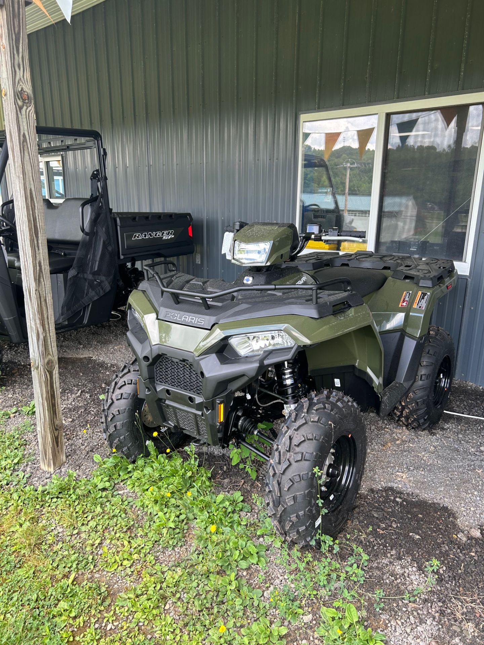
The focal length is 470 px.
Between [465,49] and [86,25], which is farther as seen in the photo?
[86,25]

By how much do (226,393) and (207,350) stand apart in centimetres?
21

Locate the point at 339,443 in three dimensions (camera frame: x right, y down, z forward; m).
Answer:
(0.47, 0.59, 2.30)

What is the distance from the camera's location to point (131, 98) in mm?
7133

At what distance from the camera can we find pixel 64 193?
355 inches

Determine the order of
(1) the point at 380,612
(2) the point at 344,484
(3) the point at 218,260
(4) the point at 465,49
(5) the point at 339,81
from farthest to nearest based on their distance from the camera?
(3) the point at 218,260
(5) the point at 339,81
(4) the point at 465,49
(2) the point at 344,484
(1) the point at 380,612

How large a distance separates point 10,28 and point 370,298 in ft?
8.20

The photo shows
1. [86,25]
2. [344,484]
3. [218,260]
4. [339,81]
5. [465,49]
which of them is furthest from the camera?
[86,25]

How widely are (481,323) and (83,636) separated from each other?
3.79 meters

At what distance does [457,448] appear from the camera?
10.4 feet

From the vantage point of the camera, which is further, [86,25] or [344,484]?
[86,25]

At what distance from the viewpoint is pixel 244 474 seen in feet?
9.18

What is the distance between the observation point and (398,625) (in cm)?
182

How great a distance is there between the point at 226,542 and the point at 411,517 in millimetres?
988

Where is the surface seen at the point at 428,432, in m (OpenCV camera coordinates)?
(1.33, 0.79, 3.39)

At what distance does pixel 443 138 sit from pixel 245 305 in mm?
3096

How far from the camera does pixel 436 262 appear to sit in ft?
11.6

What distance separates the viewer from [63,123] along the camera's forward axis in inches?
343

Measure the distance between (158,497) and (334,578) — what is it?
0.98 meters

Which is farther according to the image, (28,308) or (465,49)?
(465,49)

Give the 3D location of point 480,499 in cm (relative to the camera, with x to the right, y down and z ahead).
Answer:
(133, 98, 263)

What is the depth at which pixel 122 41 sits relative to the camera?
23.2ft

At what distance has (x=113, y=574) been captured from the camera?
2076 mm
